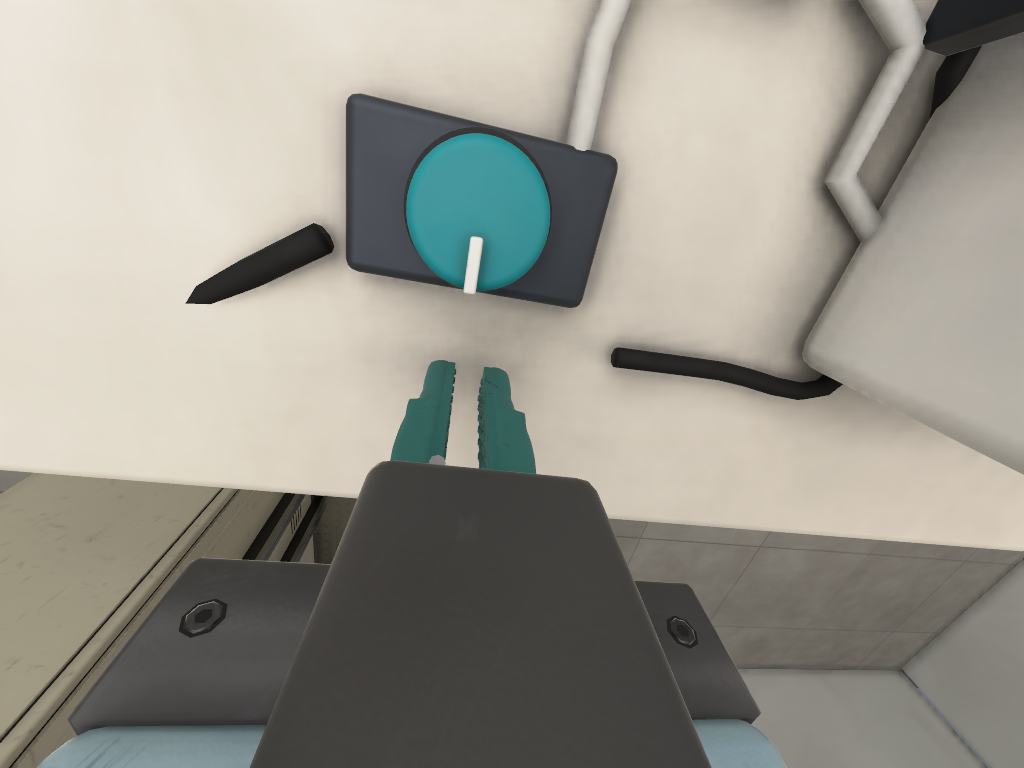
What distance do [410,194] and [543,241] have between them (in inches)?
1.71

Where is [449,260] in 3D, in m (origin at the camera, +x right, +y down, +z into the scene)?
(-0.020, -0.040, 0.121)

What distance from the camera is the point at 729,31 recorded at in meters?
0.14

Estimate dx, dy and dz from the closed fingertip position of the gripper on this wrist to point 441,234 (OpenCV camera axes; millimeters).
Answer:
(-2, -46, -50)

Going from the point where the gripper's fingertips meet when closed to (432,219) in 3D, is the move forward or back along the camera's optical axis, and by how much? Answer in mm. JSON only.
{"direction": "back", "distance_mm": 53}

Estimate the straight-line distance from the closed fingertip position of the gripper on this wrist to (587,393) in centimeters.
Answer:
6.8

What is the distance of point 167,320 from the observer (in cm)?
16.4

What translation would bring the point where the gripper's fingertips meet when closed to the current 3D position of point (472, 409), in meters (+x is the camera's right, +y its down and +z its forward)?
(-0.001, 0.015, 0.029)

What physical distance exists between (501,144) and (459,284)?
0.04m

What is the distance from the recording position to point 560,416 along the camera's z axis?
8.00 inches

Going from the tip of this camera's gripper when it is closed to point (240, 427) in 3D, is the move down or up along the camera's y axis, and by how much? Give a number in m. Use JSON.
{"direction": "down", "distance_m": 0.024}

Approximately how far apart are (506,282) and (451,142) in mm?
43

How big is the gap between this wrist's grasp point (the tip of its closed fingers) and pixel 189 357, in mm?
130

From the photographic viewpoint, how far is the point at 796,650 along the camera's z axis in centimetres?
179.4

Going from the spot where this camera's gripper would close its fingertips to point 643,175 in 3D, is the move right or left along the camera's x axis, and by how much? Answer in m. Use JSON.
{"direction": "right", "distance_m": 0.075}

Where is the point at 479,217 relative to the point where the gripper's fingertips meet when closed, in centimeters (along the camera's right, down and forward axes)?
(1.0, -5.1, -5.2)

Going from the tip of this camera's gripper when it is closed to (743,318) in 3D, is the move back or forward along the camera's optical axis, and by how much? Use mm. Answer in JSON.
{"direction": "forward", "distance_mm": 19}

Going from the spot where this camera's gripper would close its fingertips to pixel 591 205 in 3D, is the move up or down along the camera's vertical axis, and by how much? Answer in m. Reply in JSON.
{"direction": "up", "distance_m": 0.068}

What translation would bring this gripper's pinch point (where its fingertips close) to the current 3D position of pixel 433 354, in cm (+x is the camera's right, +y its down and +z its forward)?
(-1.8, -1.3, 1.4)

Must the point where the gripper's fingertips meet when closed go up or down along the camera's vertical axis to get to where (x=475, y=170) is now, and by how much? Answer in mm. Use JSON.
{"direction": "up", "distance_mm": 62}
